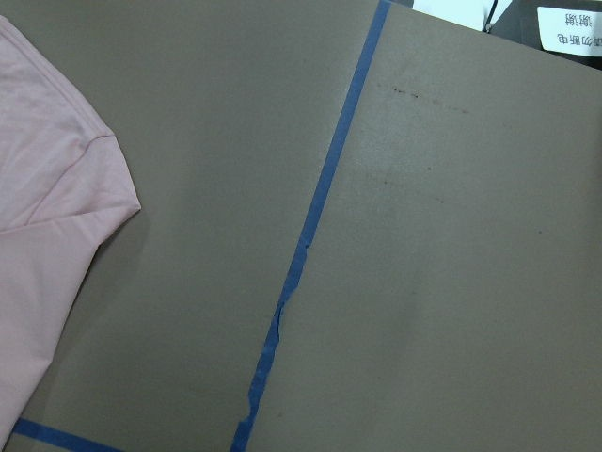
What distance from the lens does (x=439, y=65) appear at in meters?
0.370

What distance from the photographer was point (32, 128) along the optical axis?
0.334 metres

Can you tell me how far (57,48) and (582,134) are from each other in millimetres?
439

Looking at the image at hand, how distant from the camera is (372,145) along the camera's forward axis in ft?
1.151

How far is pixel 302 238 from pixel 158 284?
0.111m

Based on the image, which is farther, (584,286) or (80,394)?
(584,286)

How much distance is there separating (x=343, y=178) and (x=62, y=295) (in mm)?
223

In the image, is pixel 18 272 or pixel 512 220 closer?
pixel 18 272

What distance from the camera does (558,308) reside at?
1.101 feet

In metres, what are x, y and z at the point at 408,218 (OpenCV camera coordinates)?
(0.083, -0.004, 0.341)

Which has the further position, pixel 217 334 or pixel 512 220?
pixel 512 220

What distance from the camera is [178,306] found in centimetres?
31.5

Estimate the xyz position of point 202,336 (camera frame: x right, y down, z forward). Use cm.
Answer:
(-7.1, 8.0, 31.2)

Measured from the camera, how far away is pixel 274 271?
0.325 m

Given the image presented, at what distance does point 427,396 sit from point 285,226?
0.162m

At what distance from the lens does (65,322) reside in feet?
1.012

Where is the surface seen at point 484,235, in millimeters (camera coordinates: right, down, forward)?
(144, 9, 343)

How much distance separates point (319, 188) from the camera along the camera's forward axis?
0.340m

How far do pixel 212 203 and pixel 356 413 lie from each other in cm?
18.6

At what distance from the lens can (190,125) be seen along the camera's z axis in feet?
1.127

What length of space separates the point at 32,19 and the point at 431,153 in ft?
1.124
